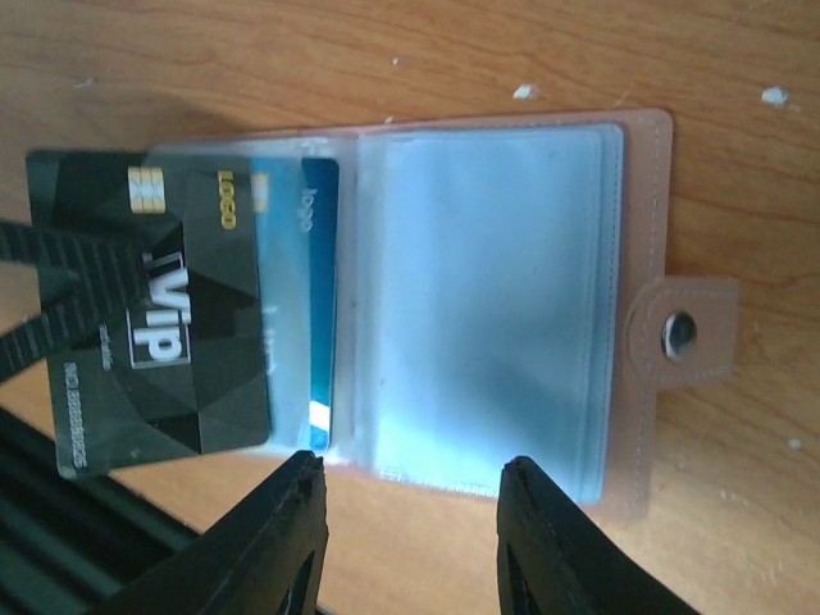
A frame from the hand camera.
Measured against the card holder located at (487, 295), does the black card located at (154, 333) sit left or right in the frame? left
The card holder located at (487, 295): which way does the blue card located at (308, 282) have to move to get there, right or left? right
